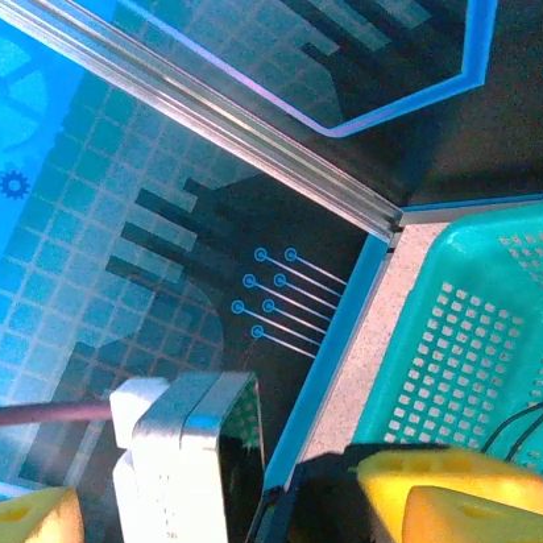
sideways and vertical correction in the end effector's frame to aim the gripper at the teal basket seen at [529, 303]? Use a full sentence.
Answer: Aligning the claw with the teal basket seen at [529, 303] in gripper coordinates takes 23.3 centimetres to the right and 9.6 centimetres down.
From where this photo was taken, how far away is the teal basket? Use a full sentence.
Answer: From the viewpoint of this photo, the teal basket is 41.0 centimetres away.
